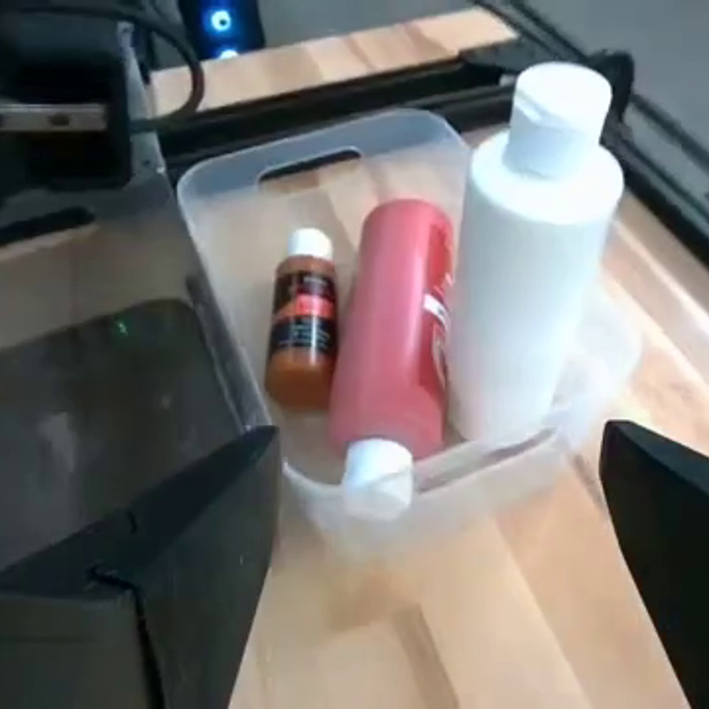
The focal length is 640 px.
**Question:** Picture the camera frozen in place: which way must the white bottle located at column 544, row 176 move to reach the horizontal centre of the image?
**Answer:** Left.

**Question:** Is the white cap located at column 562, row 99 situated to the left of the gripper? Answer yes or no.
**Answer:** No.

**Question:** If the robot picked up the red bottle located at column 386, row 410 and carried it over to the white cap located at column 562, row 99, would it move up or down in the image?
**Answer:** Up.

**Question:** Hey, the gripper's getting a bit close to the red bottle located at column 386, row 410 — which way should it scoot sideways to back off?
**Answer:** Right.

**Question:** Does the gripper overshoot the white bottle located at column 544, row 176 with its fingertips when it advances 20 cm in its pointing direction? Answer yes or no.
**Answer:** Yes.

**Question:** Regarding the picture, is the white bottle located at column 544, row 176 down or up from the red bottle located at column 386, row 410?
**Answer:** Up.

